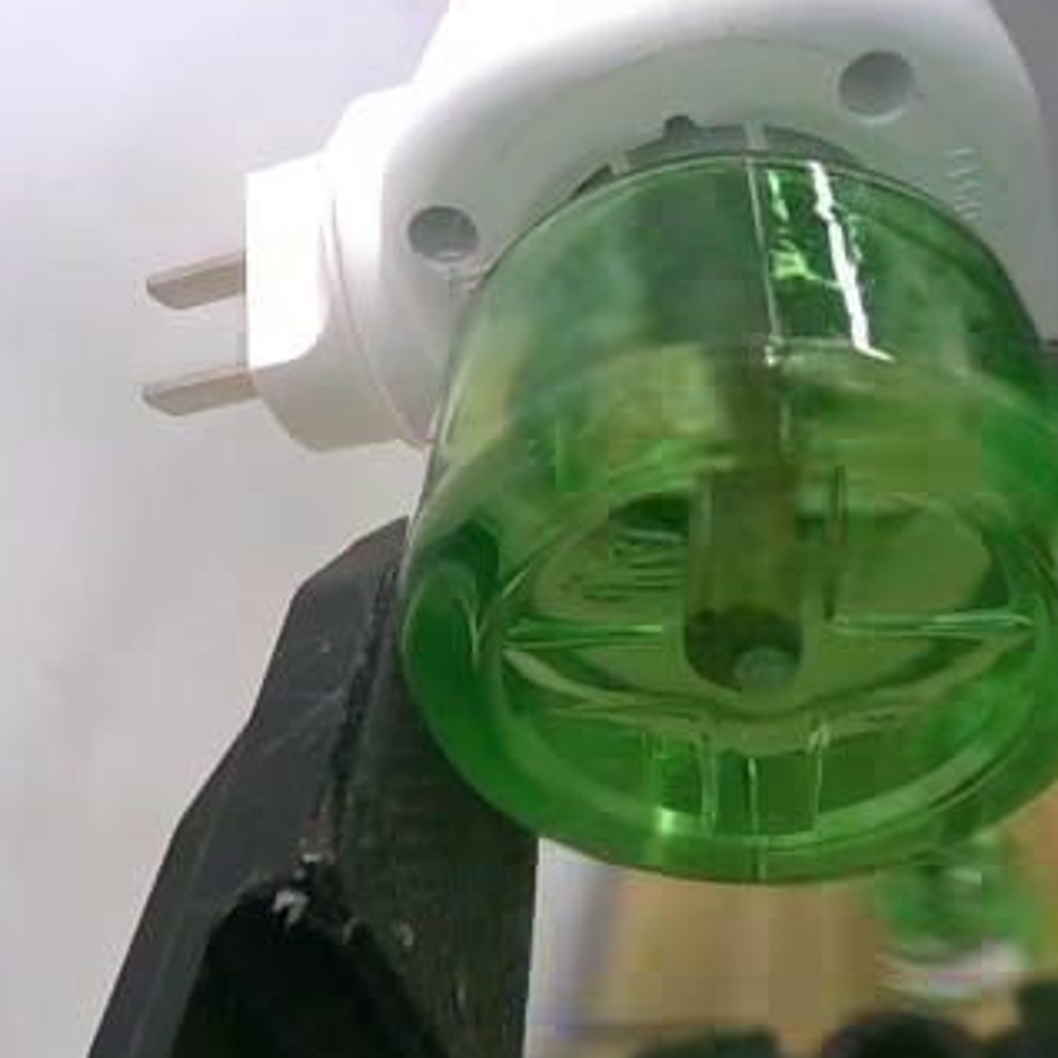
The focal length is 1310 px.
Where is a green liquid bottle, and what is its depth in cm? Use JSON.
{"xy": [770, 583], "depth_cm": 7.2}
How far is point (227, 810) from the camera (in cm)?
6.7
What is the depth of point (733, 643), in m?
0.074
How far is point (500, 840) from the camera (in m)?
0.084
